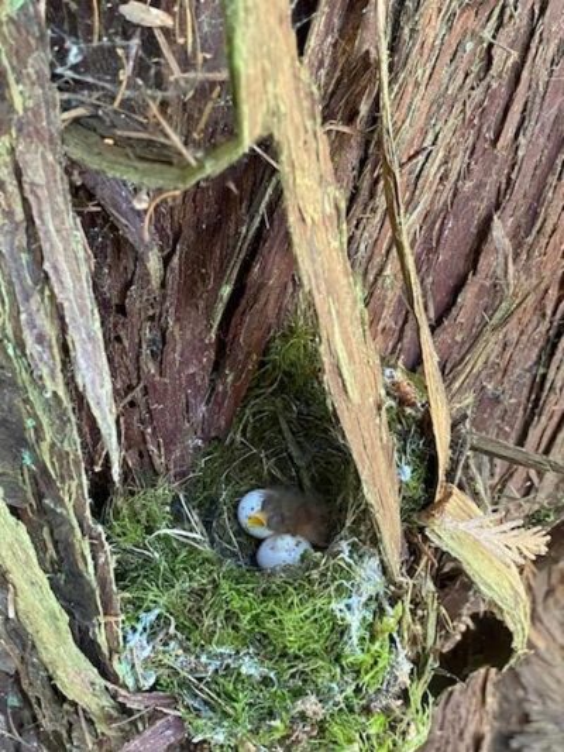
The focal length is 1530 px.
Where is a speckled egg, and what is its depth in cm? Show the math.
Pixel: (282, 550)
Endpoints: (257, 558), (310, 543)
Apparent span = √((310 − 257)² + (558 − 543)²) = 55 px
Actual span ≈ 1.9 cm
Depth = focal length × actual span / apparent span = 1530 × 1.9 / 55 = 52.9 cm
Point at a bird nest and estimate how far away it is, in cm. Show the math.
Pixel: (275, 618)
Endpoints: (275, 745), (288, 326)
Apparent span = √((288 − 275)² + (745 − 326)²) = 419 px
Actual span ≈ 13.4 cm
Depth = focal length × actual span / apparent span = 1530 × 13.4 / 419 = 48.9 cm
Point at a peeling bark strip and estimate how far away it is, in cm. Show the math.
Pixel: (481, 560)
Endpoints: (442, 501), (526, 642)
Apparent span = √((526 − 442)² + (642 − 501)²) = 164 px
Actual span ≈ 5.3 cm
Depth = focal length × actual span / apparent span = 1530 × 5.3 / 164 = 49.4 cm
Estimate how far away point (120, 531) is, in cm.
49.0
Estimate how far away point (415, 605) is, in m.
0.500
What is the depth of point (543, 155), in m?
0.514
